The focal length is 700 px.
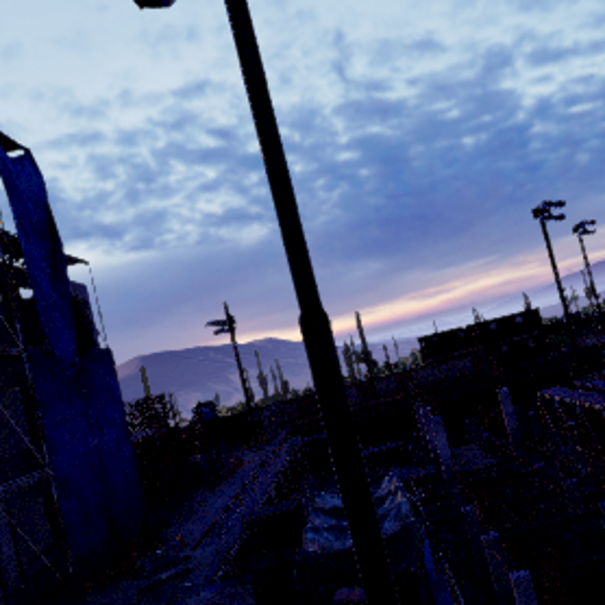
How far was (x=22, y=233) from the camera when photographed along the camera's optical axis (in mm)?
25030

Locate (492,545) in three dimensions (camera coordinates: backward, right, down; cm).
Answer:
(-2657, 757, 951)

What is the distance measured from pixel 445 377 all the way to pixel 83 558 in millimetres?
50173

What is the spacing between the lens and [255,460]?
4715 cm

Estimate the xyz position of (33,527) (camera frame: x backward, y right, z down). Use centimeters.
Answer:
(-3351, -1198, 1027)

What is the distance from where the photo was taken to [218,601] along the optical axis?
1804 centimetres

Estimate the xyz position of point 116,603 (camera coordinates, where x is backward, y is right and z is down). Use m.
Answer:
(-20.53, -5.12, 8.54)

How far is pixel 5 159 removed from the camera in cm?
2535

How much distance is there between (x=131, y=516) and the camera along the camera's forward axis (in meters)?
29.2

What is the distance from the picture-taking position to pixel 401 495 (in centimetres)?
1630

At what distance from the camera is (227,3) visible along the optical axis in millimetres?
8106

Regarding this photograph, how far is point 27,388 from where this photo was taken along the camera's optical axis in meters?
27.2

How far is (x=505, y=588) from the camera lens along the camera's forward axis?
27.0 meters
